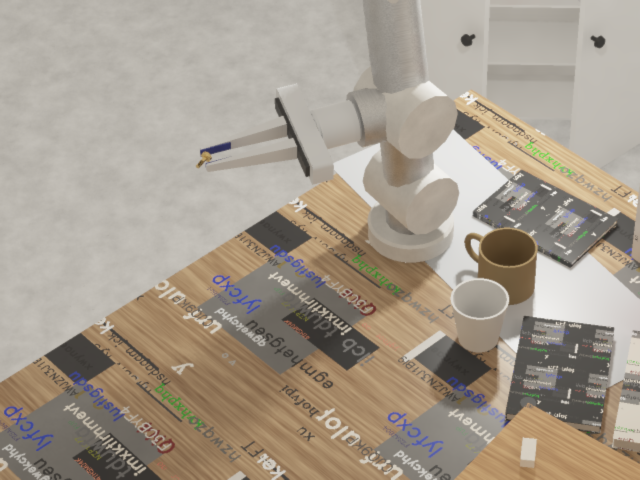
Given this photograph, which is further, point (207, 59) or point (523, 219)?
point (207, 59)

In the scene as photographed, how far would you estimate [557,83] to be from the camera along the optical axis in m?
4.393

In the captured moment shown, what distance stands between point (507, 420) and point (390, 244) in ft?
1.173

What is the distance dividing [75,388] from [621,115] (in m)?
1.909

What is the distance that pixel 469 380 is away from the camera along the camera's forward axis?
2.557 meters

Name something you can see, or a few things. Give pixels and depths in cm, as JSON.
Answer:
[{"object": "mug", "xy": [506, 260], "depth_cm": 271.1}, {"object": "cup", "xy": [479, 313], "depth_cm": 262.1}]

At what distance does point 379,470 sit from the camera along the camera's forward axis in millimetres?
2444

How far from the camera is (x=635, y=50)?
4.004m

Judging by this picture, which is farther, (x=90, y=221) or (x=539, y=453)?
(x=90, y=221)

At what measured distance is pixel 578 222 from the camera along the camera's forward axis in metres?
2.770

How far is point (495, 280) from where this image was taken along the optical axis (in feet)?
8.639

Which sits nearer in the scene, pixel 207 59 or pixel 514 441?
pixel 514 441

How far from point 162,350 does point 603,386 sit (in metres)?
0.625

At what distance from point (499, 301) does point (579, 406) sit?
7.72 inches

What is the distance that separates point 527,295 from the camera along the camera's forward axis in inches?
104.81

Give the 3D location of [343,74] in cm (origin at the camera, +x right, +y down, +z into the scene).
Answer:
(5.7, -40.3, 445.7)

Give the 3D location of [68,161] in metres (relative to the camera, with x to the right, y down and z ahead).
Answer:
(-0.584, -0.182, 4.251)

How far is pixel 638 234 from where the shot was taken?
268.7 cm
